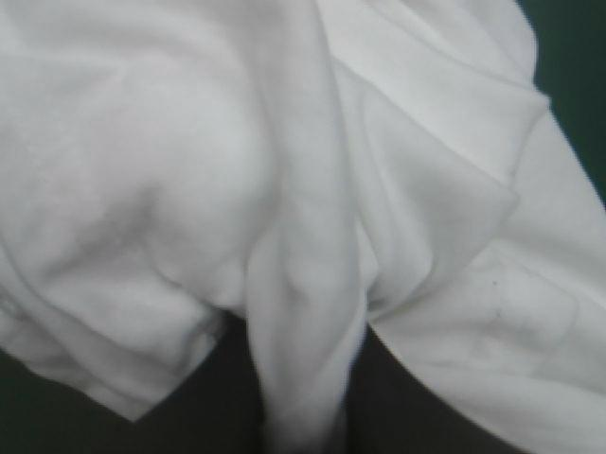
Query: With the spot at pixel (153, 295) as zero, what's the depth of the spot at pixel (528, 358)? Roughly is fine.
Result: That's about 31 mm.
Query: Please compute the straight-line distance between the spot at pixel (528, 358) and the spot at pixel (346, 327). Roughly is fine.
Result: Just about 72 mm.
Query: If you measured from the camera, would the spot at pixel (434, 350) or the spot at pixel (171, 127) be closer?
Result: Should be the spot at pixel (171, 127).
Query: I want to know how far the spot at pixel (81, 312) is from the camera. Roughly is fine.
Result: It's roughly 97 mm from the lens.
